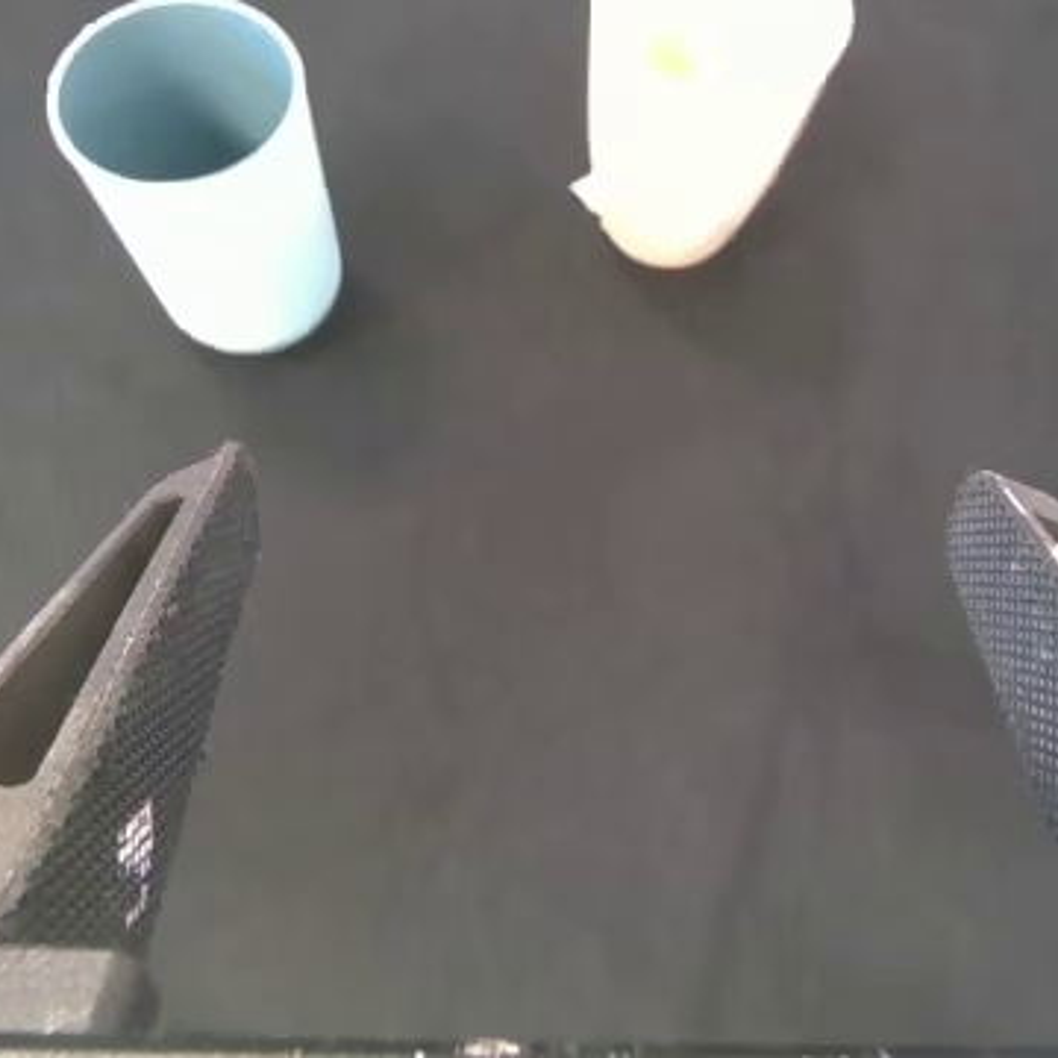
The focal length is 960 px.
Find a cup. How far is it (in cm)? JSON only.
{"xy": [180, 121], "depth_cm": 31.3}
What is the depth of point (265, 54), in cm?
28.1
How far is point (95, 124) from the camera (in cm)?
28.6
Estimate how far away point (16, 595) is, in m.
0.320
